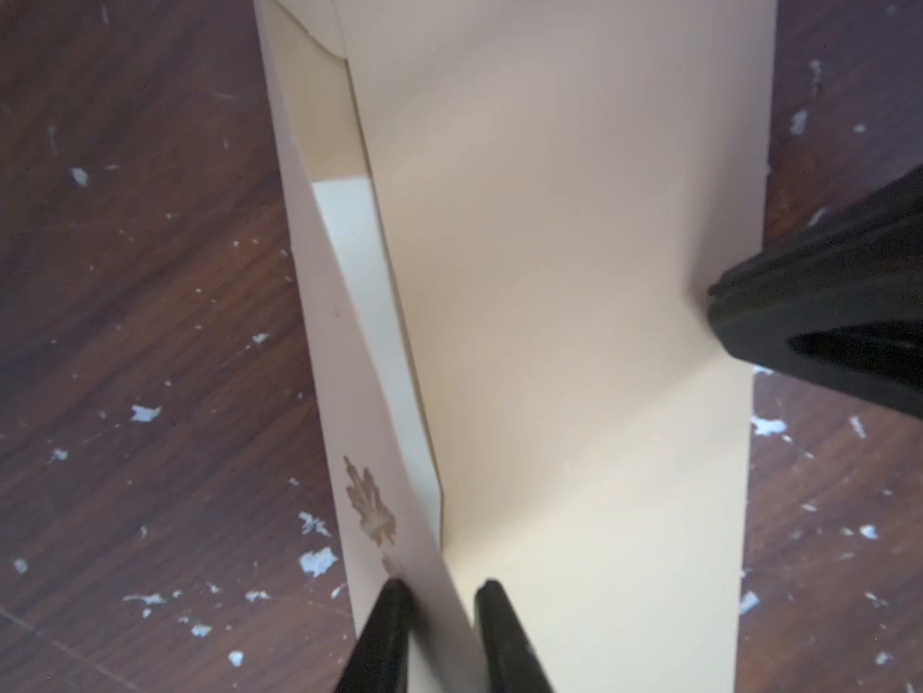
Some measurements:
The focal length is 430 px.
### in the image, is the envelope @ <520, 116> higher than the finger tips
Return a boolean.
true

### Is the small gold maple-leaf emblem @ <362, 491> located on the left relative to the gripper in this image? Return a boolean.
true

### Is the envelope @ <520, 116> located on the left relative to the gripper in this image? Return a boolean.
false

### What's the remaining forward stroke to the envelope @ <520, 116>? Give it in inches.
about 1.6 in

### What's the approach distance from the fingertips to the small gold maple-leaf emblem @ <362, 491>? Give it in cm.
about 1.2 cm

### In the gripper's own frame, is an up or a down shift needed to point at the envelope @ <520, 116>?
up

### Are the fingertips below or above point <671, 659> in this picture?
above

